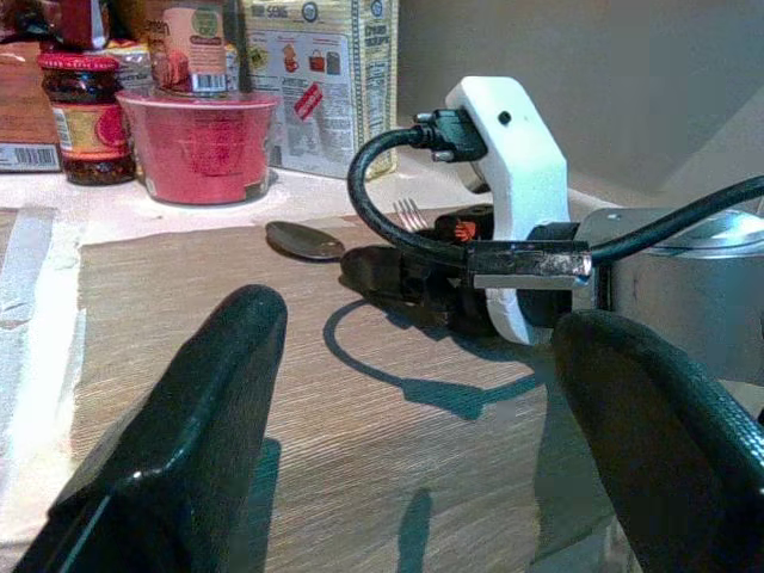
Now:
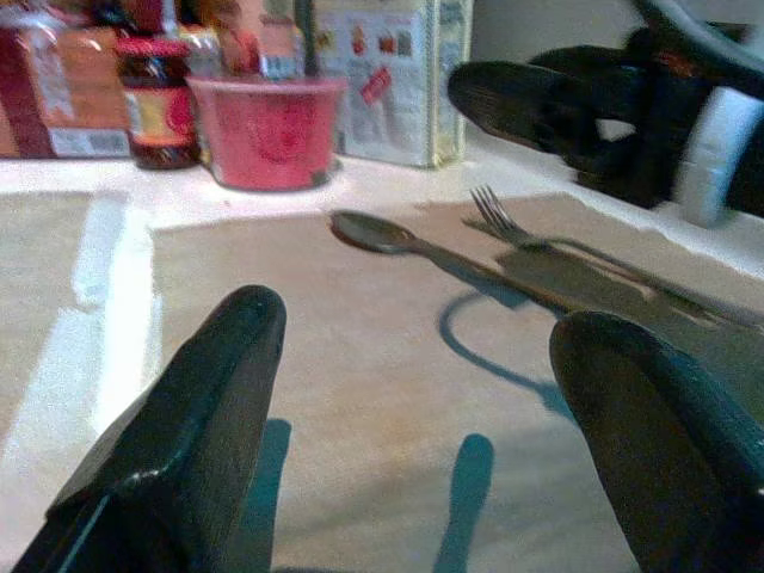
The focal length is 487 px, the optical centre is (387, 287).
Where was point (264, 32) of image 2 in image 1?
[194, 52]
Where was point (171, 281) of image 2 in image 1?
[98, 295]
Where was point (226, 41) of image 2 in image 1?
[157, 58]
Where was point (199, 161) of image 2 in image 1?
[134, 176]
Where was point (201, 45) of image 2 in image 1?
[132, 62]
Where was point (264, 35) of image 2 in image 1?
[194, 54]
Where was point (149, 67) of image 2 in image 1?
[78, 82]
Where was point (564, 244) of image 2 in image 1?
hidden
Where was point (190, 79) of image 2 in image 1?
[120, 95]
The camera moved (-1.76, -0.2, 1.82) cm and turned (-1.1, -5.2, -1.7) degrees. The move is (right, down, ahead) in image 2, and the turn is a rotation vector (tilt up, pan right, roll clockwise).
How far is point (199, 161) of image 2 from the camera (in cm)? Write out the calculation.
In image 1: (134, 176)
Lens distortion: small
With the camera's turn undone = (134, 176) rotated by (1.1, 5.2, 1.7) degrees = (190, 164)
Parallax in x = 190 - 199 = -9 px, too small to triangulate
Depth ≈ 45.6 cm
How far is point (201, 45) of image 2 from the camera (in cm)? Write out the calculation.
In image 1: (132, 62)
Lens distortion: small
With the camera's turn undone = (132, 62) rotated by (1.1, 5.2, 1.7) degrees = (190, 54)
Parallax in x = 190 - 201 = -11 px
Pixels from centre = 190 - 387 = -197 px
Depth = (focal length · move right - pixels from centre · move ahead) / parallax = (487 · (-1.76) - (-197) · 1.82) / (-11) = (-857.12 - (-358.54)) / (-11) = -498.58 / (-11) = 45.3 cm
